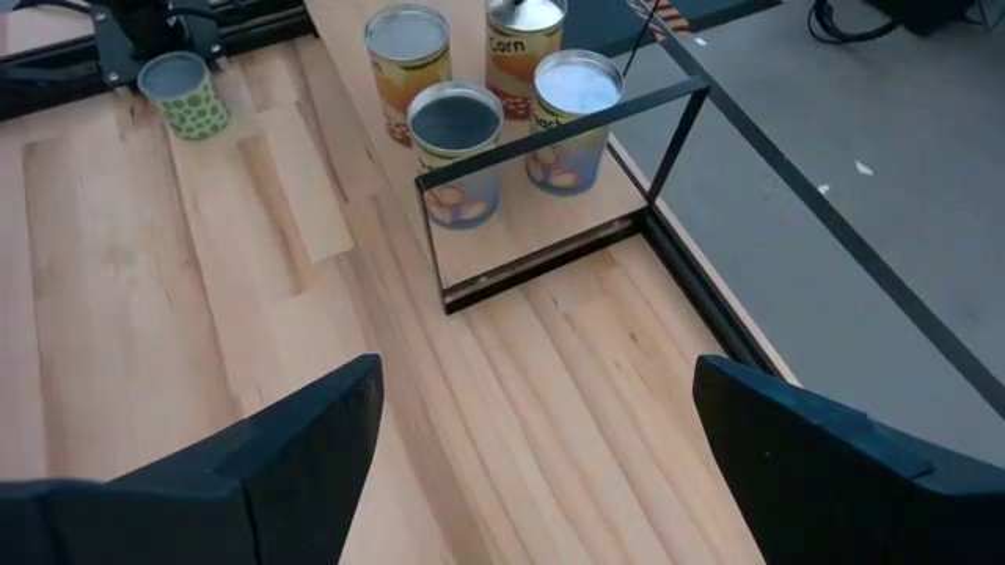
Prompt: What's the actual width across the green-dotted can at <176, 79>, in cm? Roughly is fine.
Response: Probably around 5 cm.

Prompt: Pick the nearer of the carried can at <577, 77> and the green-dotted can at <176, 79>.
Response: Going with the carried can.

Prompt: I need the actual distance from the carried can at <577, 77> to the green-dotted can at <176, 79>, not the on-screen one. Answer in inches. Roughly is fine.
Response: Somewhere around 16 in.

